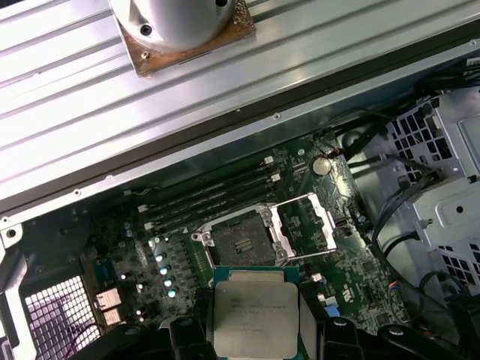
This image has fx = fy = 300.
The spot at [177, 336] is 25.2 cm above the work surface.
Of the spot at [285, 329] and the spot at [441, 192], the spot at [441, 192] is lower.
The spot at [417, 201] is 9.8 cm above the work surface.
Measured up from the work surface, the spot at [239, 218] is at 1.9 cm.
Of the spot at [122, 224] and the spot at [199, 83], the spot at [199, 83] is lower.
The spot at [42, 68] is 0.0 cm above the work surface.
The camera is 35.4 cm above the work surface.
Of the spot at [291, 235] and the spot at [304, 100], the spot at [304, 100] is higher.
